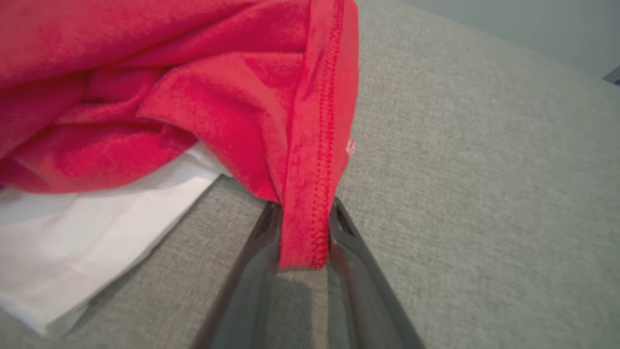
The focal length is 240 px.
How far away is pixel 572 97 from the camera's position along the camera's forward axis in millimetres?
159

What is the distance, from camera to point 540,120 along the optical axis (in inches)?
5.19

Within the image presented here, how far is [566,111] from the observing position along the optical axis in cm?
14.6

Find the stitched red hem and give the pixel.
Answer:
(310, 145)

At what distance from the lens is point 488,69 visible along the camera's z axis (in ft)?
0.509

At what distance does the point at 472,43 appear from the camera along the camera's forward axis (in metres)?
0.174
